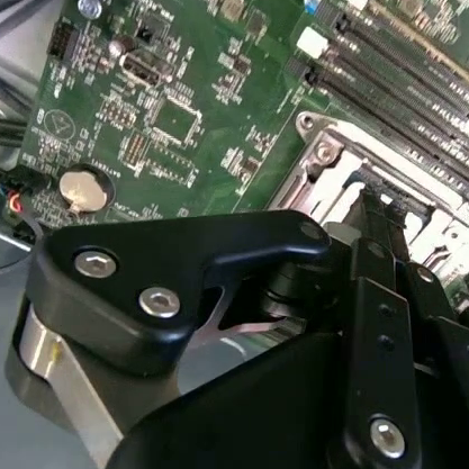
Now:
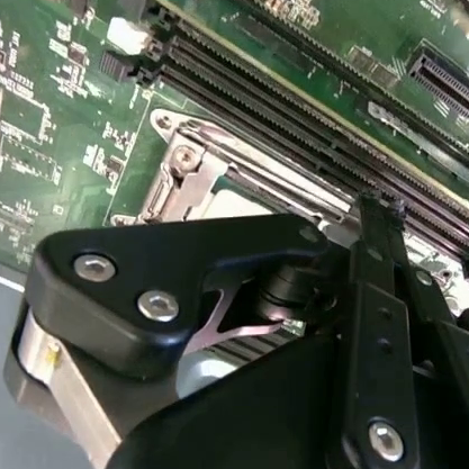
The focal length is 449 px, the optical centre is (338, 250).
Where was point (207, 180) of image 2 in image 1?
[341, 175]
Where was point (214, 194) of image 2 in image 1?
[345, 188]
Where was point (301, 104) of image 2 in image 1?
[433, 104]
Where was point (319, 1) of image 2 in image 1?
[457, 20]
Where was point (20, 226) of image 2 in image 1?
hidden
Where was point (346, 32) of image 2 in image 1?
out of view
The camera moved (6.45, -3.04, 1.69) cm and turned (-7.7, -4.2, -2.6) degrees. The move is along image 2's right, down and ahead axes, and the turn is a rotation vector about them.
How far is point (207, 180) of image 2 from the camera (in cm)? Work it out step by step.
Match in image 1: (341, 175)
Lens distortion: small
Without the rotation = (341, 175) rotated by (7.7, 4.2, 2.6) degrees = (380, 112)
Shift in x = 380 - 207 = 173 px
Pixels from centre = 380 - 338 = 42 px
Depth = (focal length × move right - pixels from centre × move ahead) / shift = (449 × 6.45 - 42 × 1.69) / 173 = (2896.05 - 70.98) / 173 = 2825.07 / 173 = 16.3 cm
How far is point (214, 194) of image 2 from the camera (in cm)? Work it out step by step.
Match in image 1: (345, 188)
Lens distortion: small
Without the rotation = (345, 188) rotated by (7.7, 4.2, 2.6) degrees = (383, 126)
Shift in x = 383 - 214 = 169 px
Pixels from centre = 383 - 338 = 45 px
Depth = (focal length × move right - pixels from centre × move ahead) / shift = (449 × 6.45 - 45 × 1.69) / 169 = (2896.05 - 76.05) / 169 = 2820 / 169 = 16.7 cm
